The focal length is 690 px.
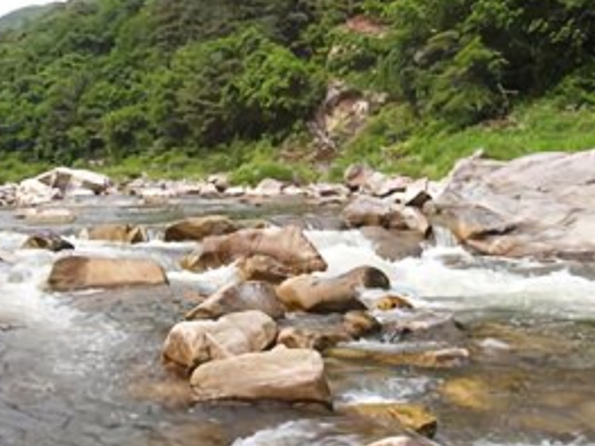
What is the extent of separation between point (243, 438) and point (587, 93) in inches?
973

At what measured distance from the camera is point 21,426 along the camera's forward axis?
5.75m

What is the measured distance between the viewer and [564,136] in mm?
22522

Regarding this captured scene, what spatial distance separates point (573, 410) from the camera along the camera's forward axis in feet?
19.0

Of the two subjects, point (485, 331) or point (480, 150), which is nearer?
point (485, 331)

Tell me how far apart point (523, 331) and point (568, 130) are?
56.8 feet

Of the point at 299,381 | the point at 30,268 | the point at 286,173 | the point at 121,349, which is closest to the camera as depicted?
the point at 299,381

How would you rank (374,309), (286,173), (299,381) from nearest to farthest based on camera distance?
(299,381)
(374,309)
(286,173)

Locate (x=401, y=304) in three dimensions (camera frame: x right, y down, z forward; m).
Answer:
(1.39, 1.07, 9.31)

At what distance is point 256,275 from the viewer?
10936mm

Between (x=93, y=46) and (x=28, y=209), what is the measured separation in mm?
52305

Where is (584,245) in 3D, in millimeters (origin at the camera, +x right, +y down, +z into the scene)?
(5299, 387, 12759)

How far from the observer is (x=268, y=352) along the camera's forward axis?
6.57m

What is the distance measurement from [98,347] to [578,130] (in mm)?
19743

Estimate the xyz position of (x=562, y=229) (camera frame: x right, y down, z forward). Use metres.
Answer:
(5.09, 0.10, 13.29)

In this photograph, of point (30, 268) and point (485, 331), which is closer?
point (485, 331)

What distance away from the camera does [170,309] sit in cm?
946

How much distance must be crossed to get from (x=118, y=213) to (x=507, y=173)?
13701 millimetres

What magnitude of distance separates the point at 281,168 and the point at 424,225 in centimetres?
1689

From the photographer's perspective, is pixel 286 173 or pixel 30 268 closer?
pixel 30 268

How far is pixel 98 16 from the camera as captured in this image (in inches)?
3021

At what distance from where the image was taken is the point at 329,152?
121 ft

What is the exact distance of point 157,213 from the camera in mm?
23071
